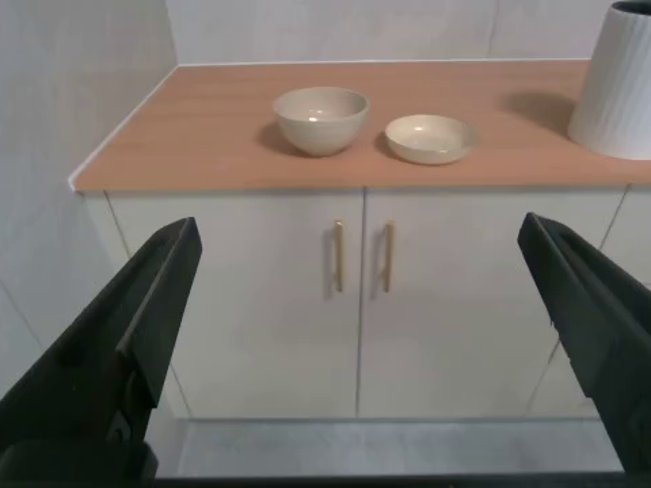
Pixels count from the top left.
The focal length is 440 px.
Relative to the camera, the white ribbed utensil holder near (x=647, y=79) sits at a depth of 0.583 metres.
Of pixel (x=506, y=411) and pixel (x=129, y=69), nearest the camera position is pixel (x=129, y=69).
Along the camera's viewing axis, the shallow cream dish near (x=429, y=137) is 0.708 metres out.
In camera coordinates, pixel (x=232, y=330) has a depth of 0.840 metres.
Straight-line distance, the shallow cream dish near (x=429, y=137) to pixel (x=506, y=411): 0.678 metres.
From where the picture was taken, pixel (x=354, y=244) is about 0.714 metres away.
